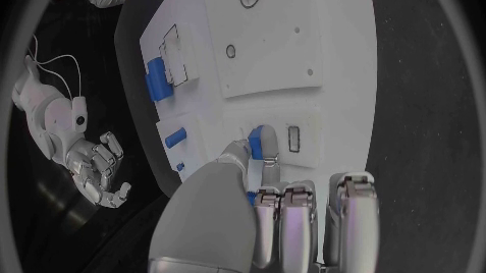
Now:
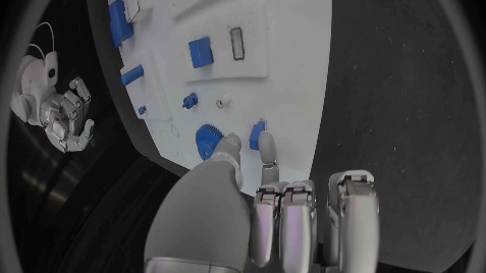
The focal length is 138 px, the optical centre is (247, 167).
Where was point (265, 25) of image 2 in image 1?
[320, 128]
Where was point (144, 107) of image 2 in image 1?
[182, 164]
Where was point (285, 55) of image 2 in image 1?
[334, 151]
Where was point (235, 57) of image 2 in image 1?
[291, 149]
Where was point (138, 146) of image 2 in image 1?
[165, 189]
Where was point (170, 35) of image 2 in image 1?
[219, 109]
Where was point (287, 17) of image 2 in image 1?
[338, 122]
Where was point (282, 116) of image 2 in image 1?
[325, 195]
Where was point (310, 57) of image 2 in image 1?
[353, 154]
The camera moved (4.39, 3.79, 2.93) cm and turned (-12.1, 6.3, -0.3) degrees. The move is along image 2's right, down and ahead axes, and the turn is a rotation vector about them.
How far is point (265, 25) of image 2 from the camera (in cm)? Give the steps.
Same point in image 1: (320, 128)
Lens distortion: too large to triangulate
Depth by eye ≈ 9.1 cm
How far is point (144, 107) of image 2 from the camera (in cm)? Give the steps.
Same point in image 1: (182, 164)
Lens distortion: too large to triangulate
Depth by eye ≈ 22.8 cm
